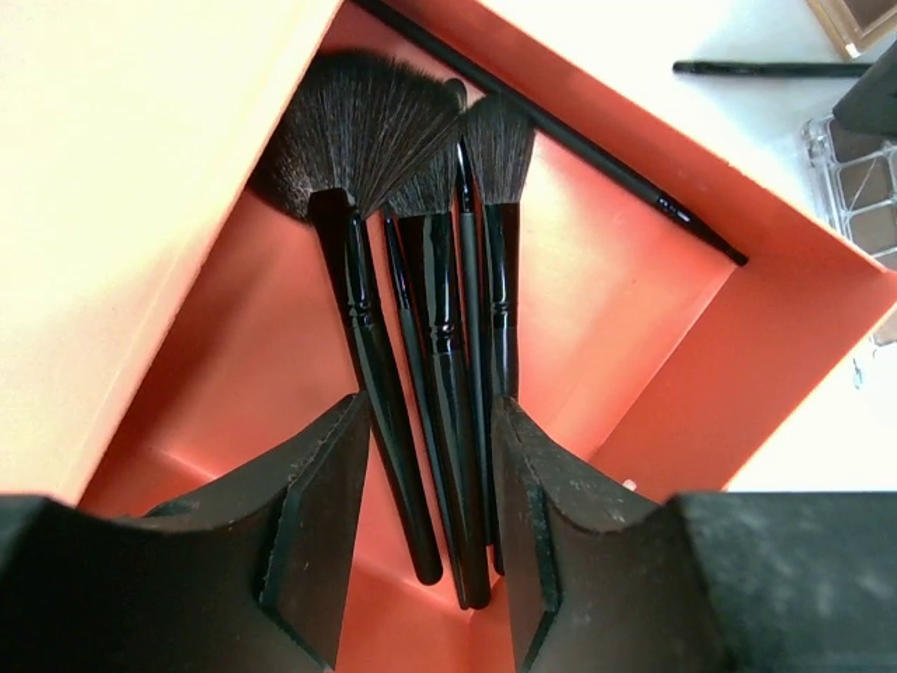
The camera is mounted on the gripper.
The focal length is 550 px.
How far ahead of the fingertips, in the direction they point, is the brush at (366, 118)? Report lengths in centimetres.
6.5cm.

Is it a move to the right to line the TCP up with the brush at (366, 118)? True or false?
False.

Exercise: find the lateral displacement from the fingertips to the orange box at (667, 356). Report lengths in centimetres.
Right 8.2cm.

Could you estimate how far the orange box at (667, 356) is from the camera? Report lengths in centimetres.
19.1cm.

